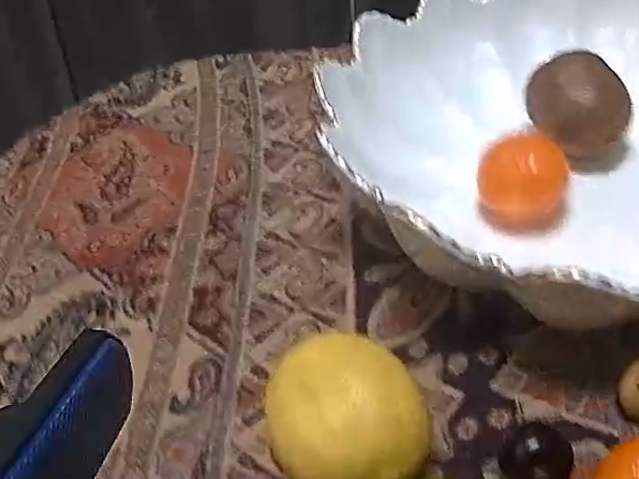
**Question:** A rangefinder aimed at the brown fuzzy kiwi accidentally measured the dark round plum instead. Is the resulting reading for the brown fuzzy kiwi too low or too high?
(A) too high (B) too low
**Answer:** (B) too low

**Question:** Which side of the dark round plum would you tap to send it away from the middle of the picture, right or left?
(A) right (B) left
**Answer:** (B) left

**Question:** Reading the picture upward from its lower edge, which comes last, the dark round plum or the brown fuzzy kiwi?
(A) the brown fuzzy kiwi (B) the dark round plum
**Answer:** (A) the brown fuzzy kiwi

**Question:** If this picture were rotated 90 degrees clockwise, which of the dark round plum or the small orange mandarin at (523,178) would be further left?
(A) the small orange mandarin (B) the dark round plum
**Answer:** (B) the dark round plum

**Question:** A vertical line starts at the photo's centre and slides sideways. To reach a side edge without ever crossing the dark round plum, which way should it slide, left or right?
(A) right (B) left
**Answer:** (B) left

